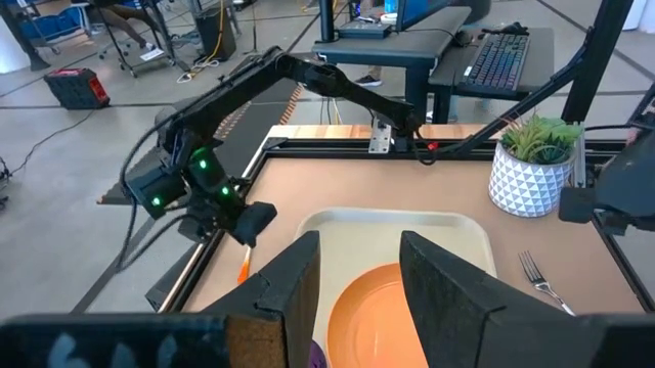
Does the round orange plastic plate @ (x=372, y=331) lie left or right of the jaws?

Right

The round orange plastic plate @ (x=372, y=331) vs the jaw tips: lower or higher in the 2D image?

Lower

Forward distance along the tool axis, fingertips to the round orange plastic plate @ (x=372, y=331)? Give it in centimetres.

28.8 centimeters

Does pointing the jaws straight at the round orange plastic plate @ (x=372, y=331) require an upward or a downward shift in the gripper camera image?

Down

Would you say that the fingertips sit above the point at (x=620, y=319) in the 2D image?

Yes

